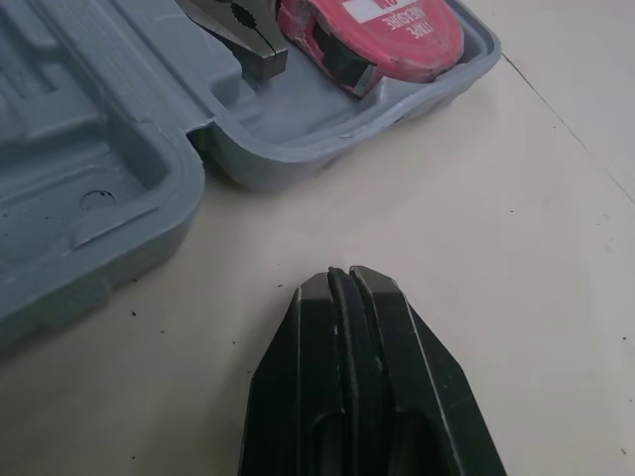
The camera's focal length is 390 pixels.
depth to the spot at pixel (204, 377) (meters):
0.08
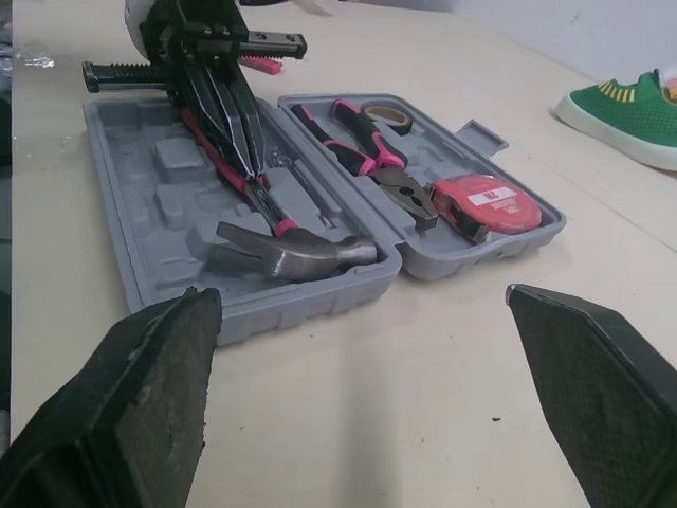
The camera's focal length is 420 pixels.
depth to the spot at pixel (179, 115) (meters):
0.27
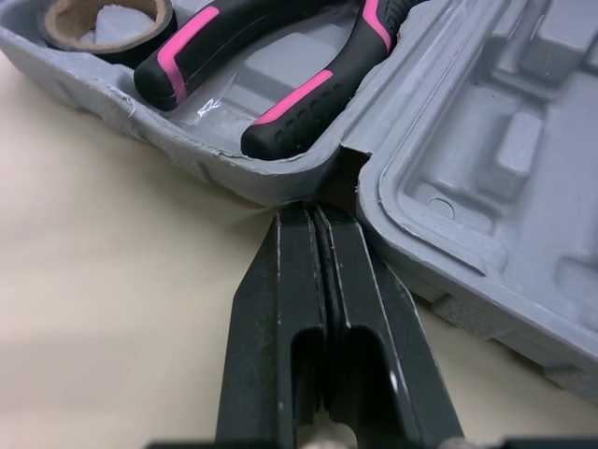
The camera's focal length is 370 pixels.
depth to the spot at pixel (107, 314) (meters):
0.09
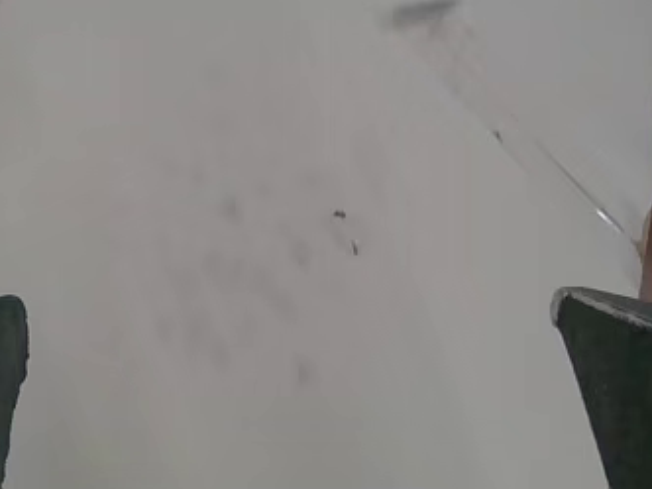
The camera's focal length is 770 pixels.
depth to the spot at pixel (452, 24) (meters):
0.33
